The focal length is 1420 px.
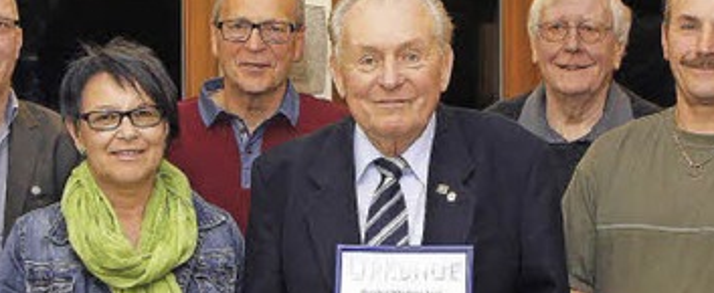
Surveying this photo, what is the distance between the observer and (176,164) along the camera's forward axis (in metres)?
3.96

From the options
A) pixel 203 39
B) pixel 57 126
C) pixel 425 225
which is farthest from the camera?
pixel 203 39

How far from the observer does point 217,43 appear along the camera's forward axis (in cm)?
419

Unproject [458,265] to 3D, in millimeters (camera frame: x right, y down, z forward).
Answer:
(209, 247, 2940)

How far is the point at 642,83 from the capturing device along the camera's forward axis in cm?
700

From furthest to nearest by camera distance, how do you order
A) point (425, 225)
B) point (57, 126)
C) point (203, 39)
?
point (203, 39), point (57, 126), point (425, 225)

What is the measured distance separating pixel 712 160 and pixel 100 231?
4.82 ft

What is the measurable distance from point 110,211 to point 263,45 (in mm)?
983

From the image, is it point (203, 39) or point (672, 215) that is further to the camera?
point (203, 39)

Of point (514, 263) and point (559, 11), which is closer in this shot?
point (514, 263)

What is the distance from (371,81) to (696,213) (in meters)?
0.88

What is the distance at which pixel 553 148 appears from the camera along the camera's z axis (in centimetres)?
424

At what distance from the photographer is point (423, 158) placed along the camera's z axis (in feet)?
10.5

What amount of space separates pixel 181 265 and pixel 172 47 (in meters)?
3.35

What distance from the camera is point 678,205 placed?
341 centimetres

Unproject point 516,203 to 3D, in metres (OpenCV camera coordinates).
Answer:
(0.35, 0.13, 3.14)

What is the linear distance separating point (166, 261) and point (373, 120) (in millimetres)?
563

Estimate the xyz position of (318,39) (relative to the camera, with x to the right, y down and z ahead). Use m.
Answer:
(-0.17, -0.47, 6.23)

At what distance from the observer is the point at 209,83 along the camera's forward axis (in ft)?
14.0

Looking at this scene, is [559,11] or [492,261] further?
[559,11]

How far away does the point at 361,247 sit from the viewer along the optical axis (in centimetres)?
295

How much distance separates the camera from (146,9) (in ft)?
21.1

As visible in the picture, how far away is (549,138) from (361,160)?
123 cm
